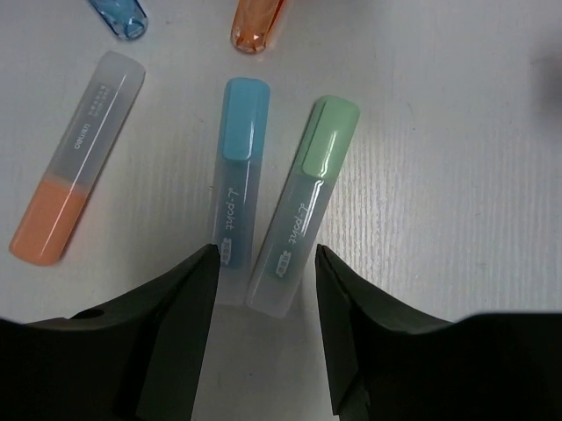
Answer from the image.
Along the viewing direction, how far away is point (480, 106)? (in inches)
7.4 inches
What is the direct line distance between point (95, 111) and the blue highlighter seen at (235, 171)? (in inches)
3.1 inches
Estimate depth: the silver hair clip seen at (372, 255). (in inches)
I can't answer that: there isn't a silver hair clip in the photo.
